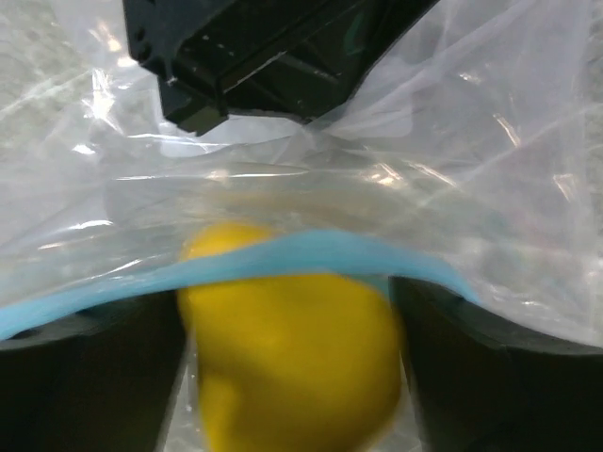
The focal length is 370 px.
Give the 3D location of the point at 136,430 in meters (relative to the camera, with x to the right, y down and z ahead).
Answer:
(-0.040, 0.048, 0.085)

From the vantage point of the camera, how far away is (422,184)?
16.1cm

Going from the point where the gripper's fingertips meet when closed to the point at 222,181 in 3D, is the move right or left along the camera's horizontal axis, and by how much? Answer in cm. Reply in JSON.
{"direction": "left", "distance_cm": 3.5}

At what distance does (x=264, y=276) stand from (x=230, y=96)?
52 millimetres

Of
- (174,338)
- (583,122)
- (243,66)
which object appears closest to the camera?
(243,66)

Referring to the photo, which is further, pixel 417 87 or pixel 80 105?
pixel 80 105

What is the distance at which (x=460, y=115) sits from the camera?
6.24 inches

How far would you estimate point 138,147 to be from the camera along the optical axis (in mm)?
180

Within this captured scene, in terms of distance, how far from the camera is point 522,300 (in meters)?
0.155

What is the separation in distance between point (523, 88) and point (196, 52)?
0.145 m

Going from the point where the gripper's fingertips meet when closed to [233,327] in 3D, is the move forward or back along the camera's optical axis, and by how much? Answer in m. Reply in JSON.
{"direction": "back", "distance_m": 0.046}

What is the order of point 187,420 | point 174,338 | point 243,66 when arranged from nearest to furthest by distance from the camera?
point 243,66
point 174,338
point 187,420

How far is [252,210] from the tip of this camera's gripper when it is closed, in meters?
0.039

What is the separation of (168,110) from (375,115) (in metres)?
0.113

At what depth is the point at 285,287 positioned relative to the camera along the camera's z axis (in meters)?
0.109

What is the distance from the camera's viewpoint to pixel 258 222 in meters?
0.172

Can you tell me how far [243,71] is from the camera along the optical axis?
73 mm

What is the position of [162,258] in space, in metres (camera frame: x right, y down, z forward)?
(-0.071, 0.017, 0.179)

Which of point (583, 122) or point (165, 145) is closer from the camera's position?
point (583, 122)

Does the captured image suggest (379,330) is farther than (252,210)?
No

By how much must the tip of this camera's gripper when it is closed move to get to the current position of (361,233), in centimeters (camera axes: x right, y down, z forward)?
(2.9, -1.4, 1.5)

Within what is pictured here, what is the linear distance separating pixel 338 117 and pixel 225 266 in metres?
0.091

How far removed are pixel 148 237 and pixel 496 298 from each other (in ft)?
0.529

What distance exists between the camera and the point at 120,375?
0.255 ft

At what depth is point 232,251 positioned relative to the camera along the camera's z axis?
11.2 centimetres

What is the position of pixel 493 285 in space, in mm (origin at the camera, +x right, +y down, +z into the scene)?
(78, 26, 156)

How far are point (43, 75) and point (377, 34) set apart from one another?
0.178 m
